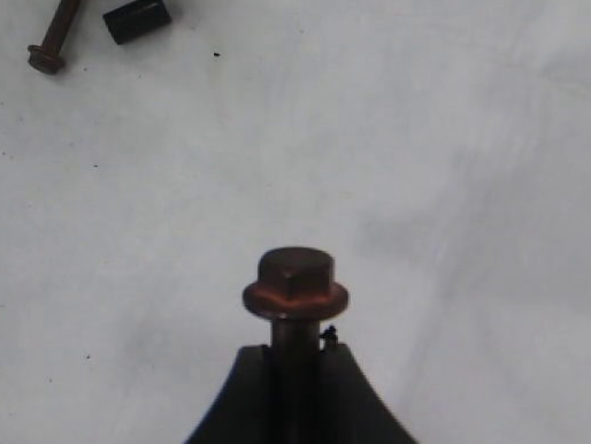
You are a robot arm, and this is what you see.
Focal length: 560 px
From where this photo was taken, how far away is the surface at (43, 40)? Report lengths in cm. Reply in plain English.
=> I'd estimate 32.8 cm.
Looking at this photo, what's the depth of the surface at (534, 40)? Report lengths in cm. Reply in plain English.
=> Around 33.7 cm.
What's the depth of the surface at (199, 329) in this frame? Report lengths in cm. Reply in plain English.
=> It's 32.1 cm away.
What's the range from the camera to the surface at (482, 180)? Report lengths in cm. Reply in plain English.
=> It's about 33.0 cm away.
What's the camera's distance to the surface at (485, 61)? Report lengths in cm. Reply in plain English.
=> Approximately 33.5 cm.
